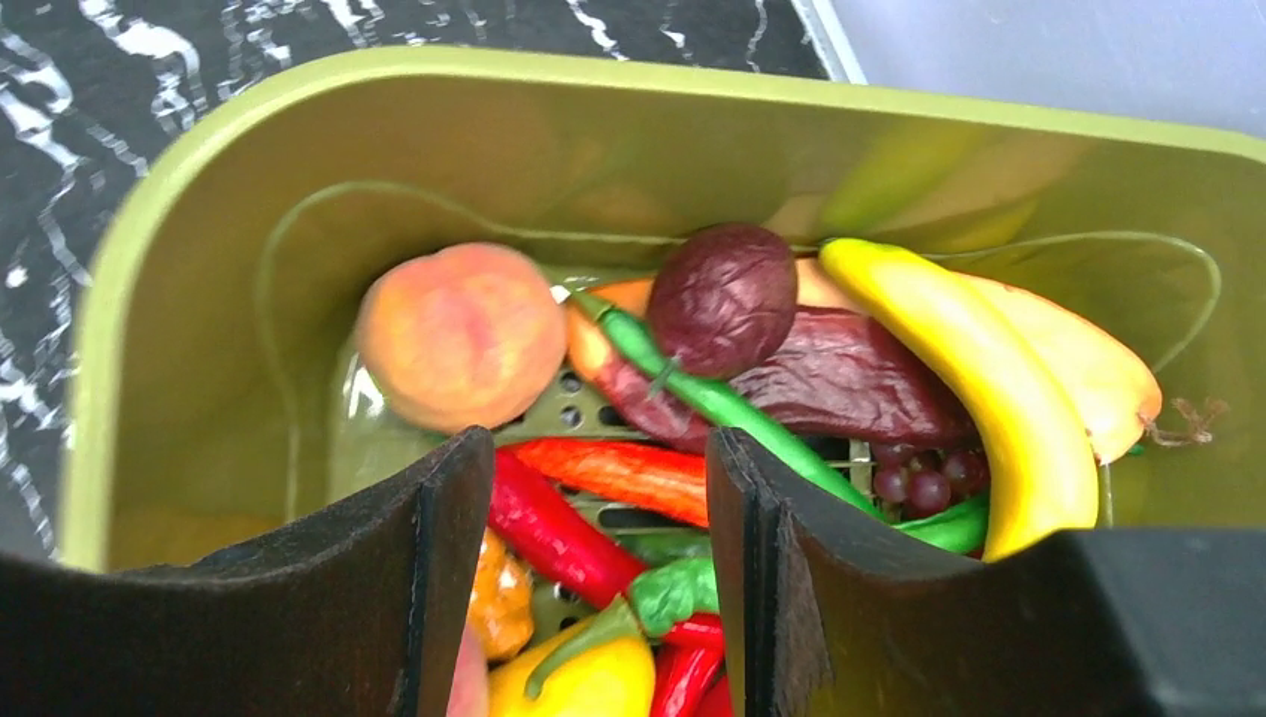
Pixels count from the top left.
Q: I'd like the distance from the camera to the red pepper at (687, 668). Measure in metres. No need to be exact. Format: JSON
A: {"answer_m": 0.26}
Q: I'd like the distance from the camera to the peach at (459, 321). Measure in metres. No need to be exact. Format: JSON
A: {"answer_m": 0.22}
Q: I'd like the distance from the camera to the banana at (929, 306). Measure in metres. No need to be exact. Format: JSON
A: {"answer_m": 0.25}
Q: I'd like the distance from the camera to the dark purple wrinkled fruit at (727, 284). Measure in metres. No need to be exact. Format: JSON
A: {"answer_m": 0.23}
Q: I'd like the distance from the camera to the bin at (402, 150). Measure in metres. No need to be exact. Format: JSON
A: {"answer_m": 0.18}
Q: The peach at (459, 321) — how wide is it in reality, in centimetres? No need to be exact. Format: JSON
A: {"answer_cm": 7}
